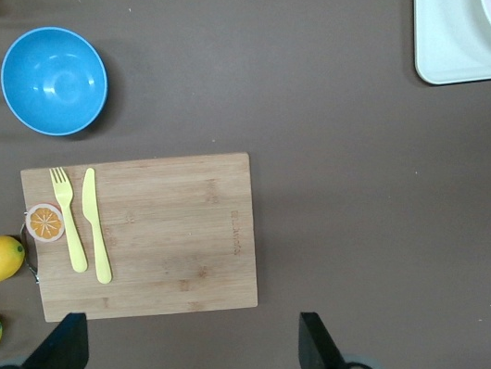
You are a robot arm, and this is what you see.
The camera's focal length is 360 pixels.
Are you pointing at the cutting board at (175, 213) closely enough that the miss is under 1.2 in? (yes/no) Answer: no
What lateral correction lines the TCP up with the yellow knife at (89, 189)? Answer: 6.9 in left
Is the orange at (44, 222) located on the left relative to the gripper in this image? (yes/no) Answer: yes
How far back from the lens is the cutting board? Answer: approx. 20.7 in
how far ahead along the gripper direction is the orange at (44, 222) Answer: approx. 14.1 in
